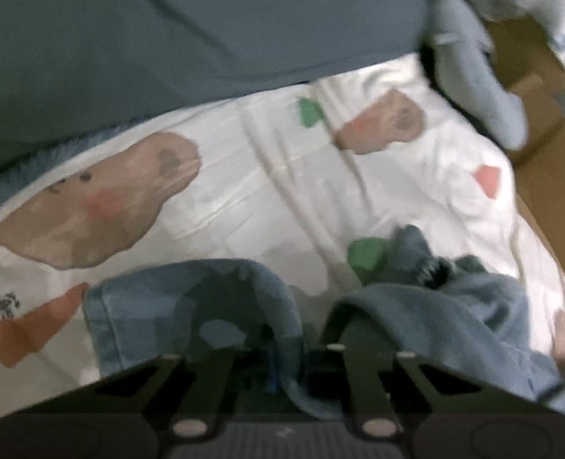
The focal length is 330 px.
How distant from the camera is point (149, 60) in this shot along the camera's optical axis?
0.822ft

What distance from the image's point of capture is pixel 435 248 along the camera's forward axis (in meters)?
0.34

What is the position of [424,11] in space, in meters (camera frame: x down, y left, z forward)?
(-0.340, -0.213, 0.374)

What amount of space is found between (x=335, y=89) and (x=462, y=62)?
8.18 inches

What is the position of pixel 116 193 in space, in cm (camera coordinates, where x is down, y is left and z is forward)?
(-3.4, 14.7, 26.0)

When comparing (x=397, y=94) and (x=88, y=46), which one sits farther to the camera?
(x=397, y=94)

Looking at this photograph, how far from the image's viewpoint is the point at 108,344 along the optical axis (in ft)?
0.62

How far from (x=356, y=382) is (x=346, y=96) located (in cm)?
39.5

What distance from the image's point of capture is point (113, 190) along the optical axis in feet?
0.85

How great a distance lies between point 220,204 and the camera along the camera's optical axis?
283 mm

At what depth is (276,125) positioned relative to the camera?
1.164ft

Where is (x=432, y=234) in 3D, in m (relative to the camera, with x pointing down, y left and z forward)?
(0.003, -0.172, 0.342)

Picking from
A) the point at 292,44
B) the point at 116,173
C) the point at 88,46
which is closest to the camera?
the point at 88,46

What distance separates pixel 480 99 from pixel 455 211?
7.82 inches

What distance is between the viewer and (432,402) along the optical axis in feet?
0.20

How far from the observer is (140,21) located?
217 mm

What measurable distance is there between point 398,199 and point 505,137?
0.29 metres

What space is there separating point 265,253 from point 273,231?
2.3 cm

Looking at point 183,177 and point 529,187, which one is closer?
point 183,177

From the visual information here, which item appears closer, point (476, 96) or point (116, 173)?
point (116, 173)

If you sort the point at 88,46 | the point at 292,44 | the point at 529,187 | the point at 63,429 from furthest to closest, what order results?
the point at 529,187 > the point at 292,44 > the point at 88,46 > the point at 63,429

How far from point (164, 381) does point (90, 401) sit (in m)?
0.02

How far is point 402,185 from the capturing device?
1.188 ft
